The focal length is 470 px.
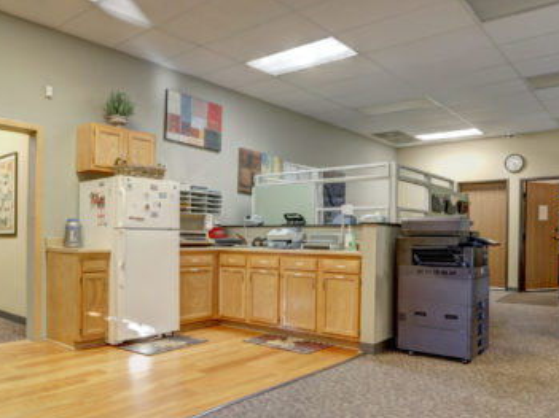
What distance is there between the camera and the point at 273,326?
4757 mm

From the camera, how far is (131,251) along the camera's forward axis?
168 inches

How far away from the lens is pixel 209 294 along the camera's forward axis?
5.13 m

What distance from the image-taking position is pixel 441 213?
602 centimetres

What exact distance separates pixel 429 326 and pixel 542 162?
20.4 ft

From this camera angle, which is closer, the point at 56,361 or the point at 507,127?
the point at 56,361

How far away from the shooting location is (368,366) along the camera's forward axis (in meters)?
3.70

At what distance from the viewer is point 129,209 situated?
4262 millimetres

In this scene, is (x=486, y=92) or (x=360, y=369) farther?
(x=486, y=92)

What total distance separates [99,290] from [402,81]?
14.6 feet

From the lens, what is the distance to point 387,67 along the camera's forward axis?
18.6 ft

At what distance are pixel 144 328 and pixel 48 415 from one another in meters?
1.82

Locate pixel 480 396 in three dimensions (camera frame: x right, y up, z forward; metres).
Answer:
(1.30, -1.23, 3.02)

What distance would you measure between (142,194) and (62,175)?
0.91m

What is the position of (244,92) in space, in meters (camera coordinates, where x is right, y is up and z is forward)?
(-0.50, 1.60, 6.60)

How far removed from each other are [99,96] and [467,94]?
480cm

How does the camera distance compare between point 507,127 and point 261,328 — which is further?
point 507,127

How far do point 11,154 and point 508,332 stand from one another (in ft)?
19.7

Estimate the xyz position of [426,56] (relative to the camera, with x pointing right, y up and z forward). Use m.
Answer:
(1.60, 1.66, 5.32)

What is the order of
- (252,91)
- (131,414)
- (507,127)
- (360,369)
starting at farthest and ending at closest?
(507,127) → (252,91) → (360,369) → (131,414)

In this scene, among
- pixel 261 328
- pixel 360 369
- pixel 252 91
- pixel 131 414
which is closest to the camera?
pixel 131 414

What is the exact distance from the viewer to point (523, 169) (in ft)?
29.4

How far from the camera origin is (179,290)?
475 centimetres
